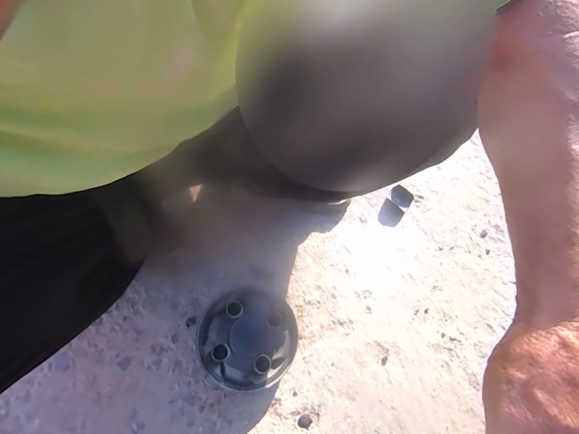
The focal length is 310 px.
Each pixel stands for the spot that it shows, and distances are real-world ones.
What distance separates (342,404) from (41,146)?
1.755ft

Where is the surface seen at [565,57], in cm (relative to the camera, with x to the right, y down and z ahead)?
(17.1, -9.9, 19.4)

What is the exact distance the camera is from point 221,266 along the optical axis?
1.893 ft

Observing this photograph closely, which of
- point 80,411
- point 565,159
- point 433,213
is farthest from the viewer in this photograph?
point 433,213

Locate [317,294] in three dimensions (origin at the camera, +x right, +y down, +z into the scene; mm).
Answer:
(52, 145, 587)

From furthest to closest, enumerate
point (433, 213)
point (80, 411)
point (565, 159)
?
point (433, 213) > point (80, 411) > point (565, 159)

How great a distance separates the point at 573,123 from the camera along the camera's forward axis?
19.4 centimetres

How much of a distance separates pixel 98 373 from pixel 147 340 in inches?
3.43

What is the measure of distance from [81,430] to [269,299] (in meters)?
0.35

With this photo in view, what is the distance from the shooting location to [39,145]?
21.4 cm

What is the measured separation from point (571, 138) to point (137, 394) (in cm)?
62.8

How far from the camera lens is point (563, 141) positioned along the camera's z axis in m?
0.20

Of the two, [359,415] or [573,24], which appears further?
[359,415]

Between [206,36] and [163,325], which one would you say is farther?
[163,325]

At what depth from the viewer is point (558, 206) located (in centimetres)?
18.7

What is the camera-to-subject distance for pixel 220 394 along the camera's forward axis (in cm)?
51.5

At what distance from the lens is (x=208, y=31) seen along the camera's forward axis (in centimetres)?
21.3

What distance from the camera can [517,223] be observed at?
0.708 feet

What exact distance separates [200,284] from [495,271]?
0.57 metres

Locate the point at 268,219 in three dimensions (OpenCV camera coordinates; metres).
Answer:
(-0.042, 0.005, 0.638)

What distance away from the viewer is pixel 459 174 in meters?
0.70

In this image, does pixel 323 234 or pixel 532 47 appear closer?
pixel 532 47

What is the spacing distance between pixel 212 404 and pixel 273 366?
0.12 m
